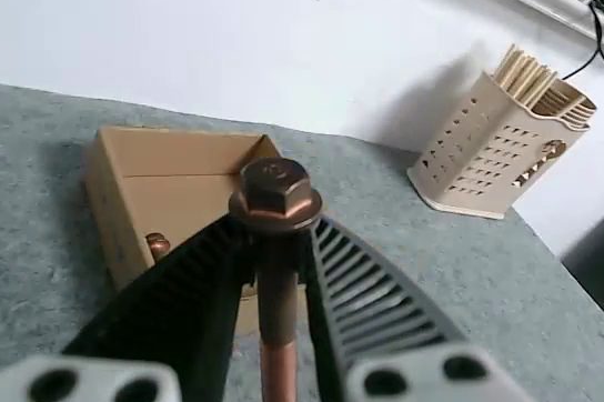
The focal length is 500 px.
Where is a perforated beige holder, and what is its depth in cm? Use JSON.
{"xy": [499, 150], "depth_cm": 56.6}
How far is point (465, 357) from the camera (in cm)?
7.5
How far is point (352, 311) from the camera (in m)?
0.09
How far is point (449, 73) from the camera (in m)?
0.62
